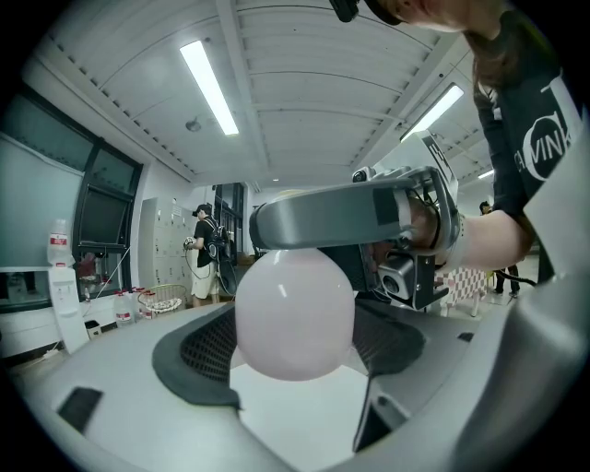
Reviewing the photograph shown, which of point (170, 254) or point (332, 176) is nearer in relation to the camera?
point (170, 254)

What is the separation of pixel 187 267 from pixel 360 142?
3893mm

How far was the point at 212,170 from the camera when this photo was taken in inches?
109.08

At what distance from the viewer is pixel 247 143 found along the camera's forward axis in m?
2.106

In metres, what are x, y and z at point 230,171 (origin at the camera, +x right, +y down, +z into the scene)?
(-1.469, -1.443, 2.848)

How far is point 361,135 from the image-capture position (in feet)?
6.377

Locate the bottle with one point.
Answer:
(123, 311)

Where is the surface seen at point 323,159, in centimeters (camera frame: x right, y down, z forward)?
(58.3, -161.5, 270.5)

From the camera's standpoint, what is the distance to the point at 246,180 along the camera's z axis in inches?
116.40

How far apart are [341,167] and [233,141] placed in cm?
233.8

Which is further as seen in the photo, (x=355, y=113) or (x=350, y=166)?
(x=350, y=166)

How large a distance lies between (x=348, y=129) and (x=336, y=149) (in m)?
0.548

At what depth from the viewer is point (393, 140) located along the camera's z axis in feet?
6.371

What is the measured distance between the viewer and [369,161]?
2704 mm

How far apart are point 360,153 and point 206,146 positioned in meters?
2.935

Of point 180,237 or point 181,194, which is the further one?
point 181,194

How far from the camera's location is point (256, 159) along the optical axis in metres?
2.624

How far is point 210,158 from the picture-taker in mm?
2334
